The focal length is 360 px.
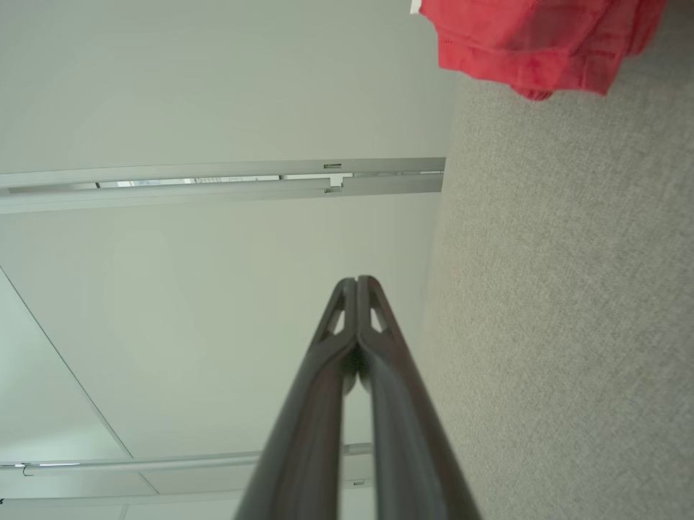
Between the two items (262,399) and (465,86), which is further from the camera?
(262,399)

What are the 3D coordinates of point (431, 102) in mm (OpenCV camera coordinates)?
(155, -287, 649)

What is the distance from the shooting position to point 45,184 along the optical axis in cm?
64.8

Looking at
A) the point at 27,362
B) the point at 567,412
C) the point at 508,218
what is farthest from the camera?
the point at 27,362

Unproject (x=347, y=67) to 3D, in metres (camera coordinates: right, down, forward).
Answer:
(0.002, -0.327, 0.602)

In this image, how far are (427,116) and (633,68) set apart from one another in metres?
0.558

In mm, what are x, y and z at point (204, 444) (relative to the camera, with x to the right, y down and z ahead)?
(-462, 601, 1148)

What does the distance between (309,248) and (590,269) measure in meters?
0.644

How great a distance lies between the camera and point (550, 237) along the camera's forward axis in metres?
0.196

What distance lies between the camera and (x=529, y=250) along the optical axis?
21.5cm

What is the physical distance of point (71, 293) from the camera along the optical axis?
2.559 feet

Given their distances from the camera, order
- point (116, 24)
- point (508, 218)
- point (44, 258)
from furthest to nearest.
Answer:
point (44, 258), point (116, 24), point (508, 218)

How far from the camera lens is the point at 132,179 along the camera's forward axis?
658 millimetres

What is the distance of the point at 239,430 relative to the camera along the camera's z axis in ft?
3.689

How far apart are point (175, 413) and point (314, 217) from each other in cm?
76.1

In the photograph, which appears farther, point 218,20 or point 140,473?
point 140,473

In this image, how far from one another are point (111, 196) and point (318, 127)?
412mm

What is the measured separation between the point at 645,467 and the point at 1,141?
90.9 centimetres

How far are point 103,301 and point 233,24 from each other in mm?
645

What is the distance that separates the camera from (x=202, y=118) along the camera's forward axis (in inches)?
24.36

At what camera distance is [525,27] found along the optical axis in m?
0.101

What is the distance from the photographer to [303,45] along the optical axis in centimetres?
57.8

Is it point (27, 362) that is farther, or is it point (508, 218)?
point (27, 362)
